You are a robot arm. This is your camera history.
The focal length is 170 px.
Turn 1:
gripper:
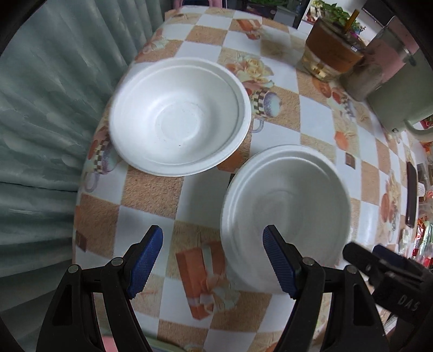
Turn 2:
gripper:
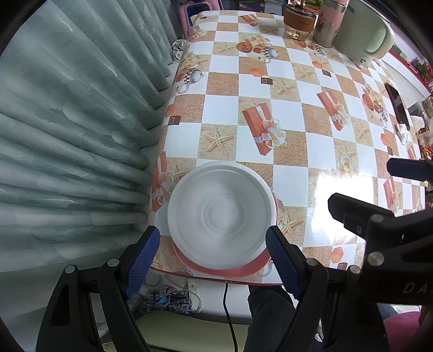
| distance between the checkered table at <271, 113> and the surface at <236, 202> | 14.9 cm |
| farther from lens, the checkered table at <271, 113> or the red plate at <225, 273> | The checkered table |
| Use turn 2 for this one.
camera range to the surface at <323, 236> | 20.1 cm |
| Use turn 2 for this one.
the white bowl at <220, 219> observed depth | 21.2 cm |
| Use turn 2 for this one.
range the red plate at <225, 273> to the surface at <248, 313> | 60.6 cm |
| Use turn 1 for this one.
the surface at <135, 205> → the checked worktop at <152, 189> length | 2.3 cm |
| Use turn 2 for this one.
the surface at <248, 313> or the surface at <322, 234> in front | The surface at <322, 234> |
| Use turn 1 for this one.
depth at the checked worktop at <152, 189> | 15.1 cm |
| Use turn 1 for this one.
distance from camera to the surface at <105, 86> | 43.6 cm |
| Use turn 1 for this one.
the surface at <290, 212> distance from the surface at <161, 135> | 14.9 cm |
